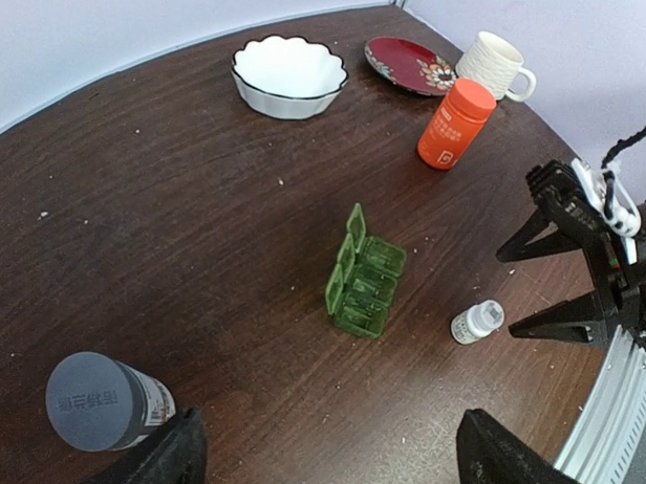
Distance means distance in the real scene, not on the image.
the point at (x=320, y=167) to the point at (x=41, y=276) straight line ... 303 millimetres
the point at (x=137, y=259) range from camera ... 284 millimetres
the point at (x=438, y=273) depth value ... 340 millimetres
